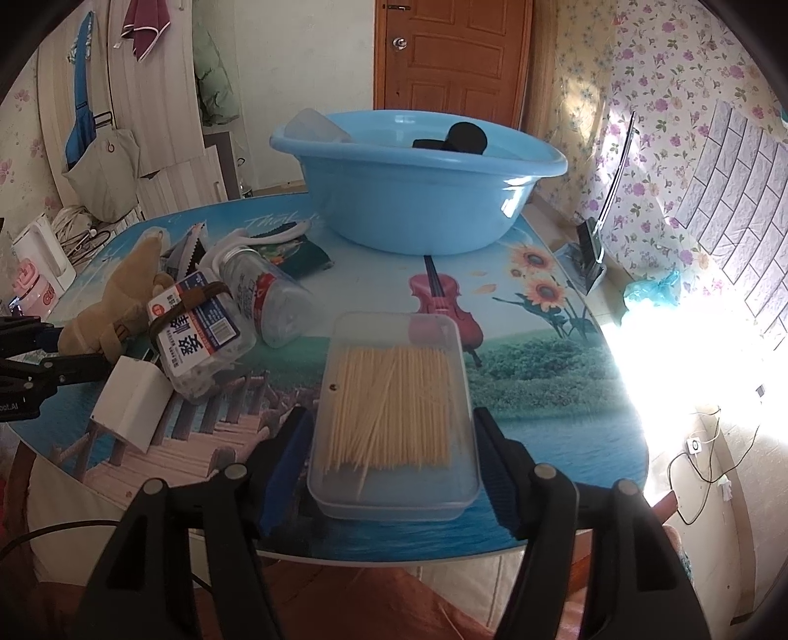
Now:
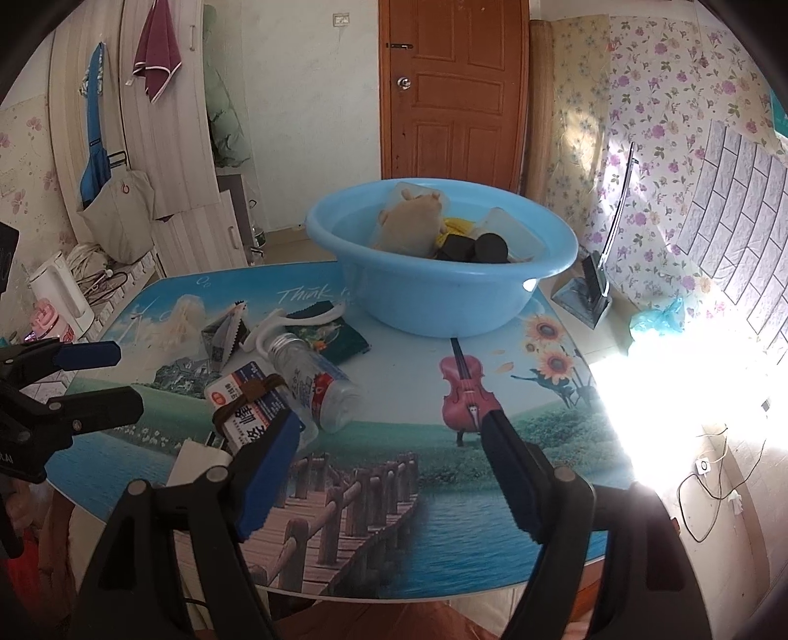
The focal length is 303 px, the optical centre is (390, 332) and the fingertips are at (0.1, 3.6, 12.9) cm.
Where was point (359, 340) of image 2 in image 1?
[320, 255]
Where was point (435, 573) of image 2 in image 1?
[386, 529]
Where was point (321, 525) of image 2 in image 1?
[250, 455]
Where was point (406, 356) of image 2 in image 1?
[372, 272]
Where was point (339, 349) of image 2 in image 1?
[297, 264]
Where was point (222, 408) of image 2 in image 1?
[158, 318]
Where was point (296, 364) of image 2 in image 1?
[242, 269]
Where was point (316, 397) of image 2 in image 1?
[257, 302]
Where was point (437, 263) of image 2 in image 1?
[406, 149]
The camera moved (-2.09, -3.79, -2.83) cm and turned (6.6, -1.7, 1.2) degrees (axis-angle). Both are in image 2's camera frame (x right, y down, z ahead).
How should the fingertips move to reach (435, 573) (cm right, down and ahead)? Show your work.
Same point in image 1: (386, 529)
Lens distortion: too large to triangulate
Estimated depth ≈ 12.2 cm
Right of the camera ≈ 2.4 cm
Down from the camera ≈ 12.8 cm
From the fingertips = (right, down, depth) - fingertips = (2.4, 12.8, 12.2) - (0.1, 3.6, 12.9) = (2.3, 9.2, -0.7) cm
Would the fingertips close on that exact spot? no
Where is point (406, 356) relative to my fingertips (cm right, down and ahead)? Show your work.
Same point in image 1: (372, 272)
Lens distortion: small
With the camera's turn undone = (372, 272) rotated by (-6.6, 1.7, -1.2) degrees = (380, 308)
Shift in y = 308 - 356 = -48 px
Pixels from centre = 308 - 332 = -24 px
Depth = (focal length × move down - pixels from centre × move ahead) / shift = (303 × (-3.79) - (-24) × (-2.83)) / (-48) = (-1148.37 - 67.92) / (-48) = -1216.29 / (-48) = 25.3 cm
Right of the camera = (x - centre x) × depth / focal length = (406 - 390) × 25.3 / 303 = 1.3 cm
Down from the camera = (y - centre y) × depth / focal length = (356 - 332) × 25.3 / 303 = 2.0 cm
From the fingertips = (right, down, depth) - fingertips = (1.3, 2.0, 25.3) - (0.1, 3.6, 12.9) = (1.2, -1.6, 12.4) cm
Would the fingertips close on that exact spot? no
